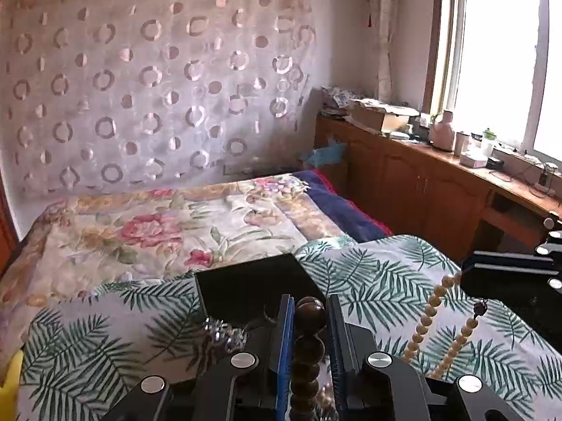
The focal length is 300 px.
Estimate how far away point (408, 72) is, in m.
1.86
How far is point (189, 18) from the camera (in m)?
1.42
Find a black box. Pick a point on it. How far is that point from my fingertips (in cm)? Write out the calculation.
Where the fingertips would meet: pixel (310, 307), depth ≈ 13.1 cm
Black box: pixel (238, 294), depth ≈ 33.4 cm
Forward = object depth - fingertip depth = 33.4 - 13.1 = 20.3 cm
Right of the fingertips ≈ -8.5 cm
Down from the fingertips ≈ 4.0 cm
Distance = sqrt(forward^2 + right^2 + down^2) = sqrt(20.3^2 + (-8.5)^2 + 4.0^2) = 22.4 cm
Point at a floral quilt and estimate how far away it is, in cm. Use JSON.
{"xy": [86, 242], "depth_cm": 84.8}
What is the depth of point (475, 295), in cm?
12.8
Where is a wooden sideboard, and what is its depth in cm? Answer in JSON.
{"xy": [419, 191], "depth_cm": 154.2}
